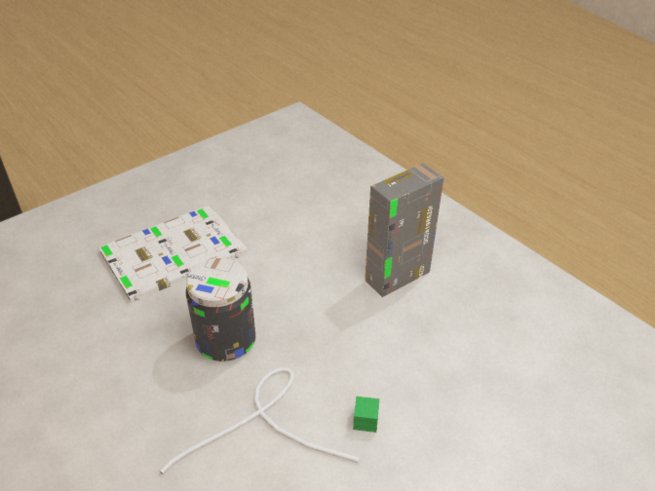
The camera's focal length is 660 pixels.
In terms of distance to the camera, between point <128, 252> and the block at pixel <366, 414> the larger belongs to point <128, 252>.
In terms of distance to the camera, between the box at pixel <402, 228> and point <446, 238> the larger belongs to point <446, 238>.
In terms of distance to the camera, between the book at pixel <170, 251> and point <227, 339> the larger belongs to the book at pixel <170, 251>.
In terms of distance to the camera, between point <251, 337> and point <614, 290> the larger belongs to point <614, 290>.
